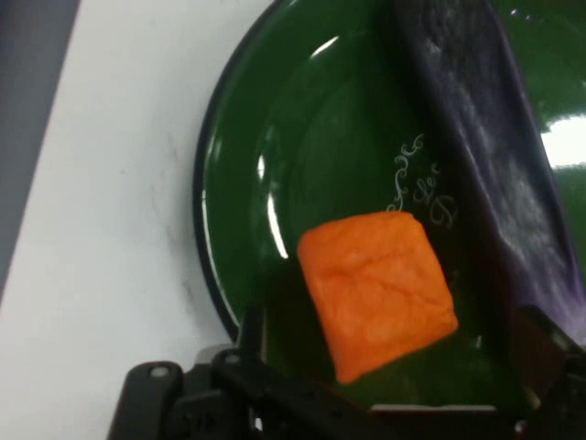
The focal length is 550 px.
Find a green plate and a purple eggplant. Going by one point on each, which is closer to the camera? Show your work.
Green plate: pixel (312, 141), depth ≈ 24.0 cm
Purple eggplant: pixel (454, 43), depth ≈ 21.5 cm
Comparison: 21.5 < 24.0
Answer: purple eggplant
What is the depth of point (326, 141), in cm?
23.9
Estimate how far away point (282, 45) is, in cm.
23.2
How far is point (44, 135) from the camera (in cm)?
25.8
